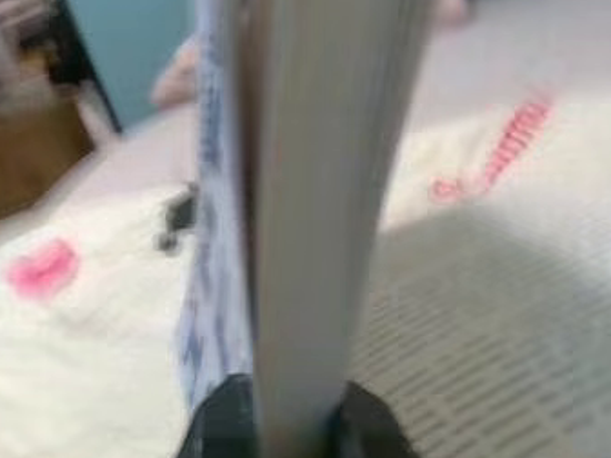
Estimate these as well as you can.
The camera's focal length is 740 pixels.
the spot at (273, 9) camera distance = 8.4 centimeters
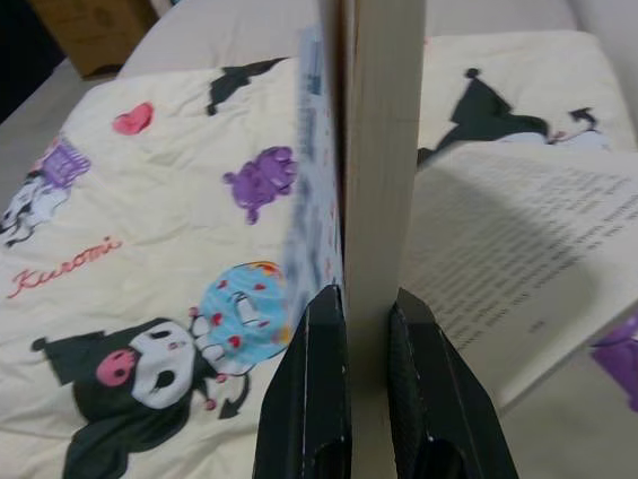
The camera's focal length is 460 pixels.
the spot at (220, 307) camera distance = 49.4 centimeters
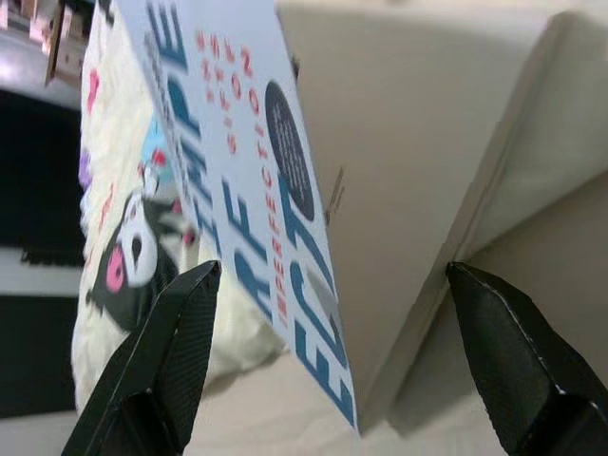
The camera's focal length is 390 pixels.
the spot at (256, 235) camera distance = 13.9 centimeters
